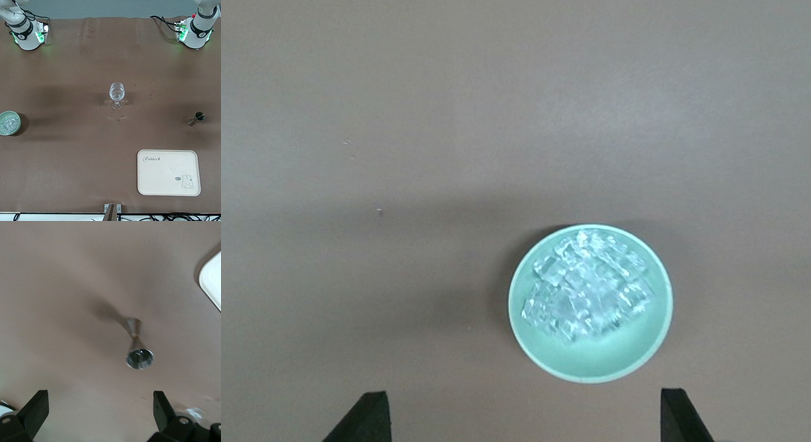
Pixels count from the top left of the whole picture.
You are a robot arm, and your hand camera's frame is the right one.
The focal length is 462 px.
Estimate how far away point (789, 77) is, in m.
0.398
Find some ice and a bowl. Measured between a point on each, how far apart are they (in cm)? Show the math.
Ice: at (591, 289), depth ≈ 39.7 cm
Bowl: at (615, 360), depth ≈ 39.5 cm
Gap across the image ≈ 6.4 cm
Depth gap = 39.7 − 39.5 = 0.2 cm
Straight-line distance = √(gap across the image² + depth gap²) = √(6.4² + 0.2²) = 6.4 cm
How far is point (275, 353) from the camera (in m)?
0.436
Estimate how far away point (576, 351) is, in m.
0.404
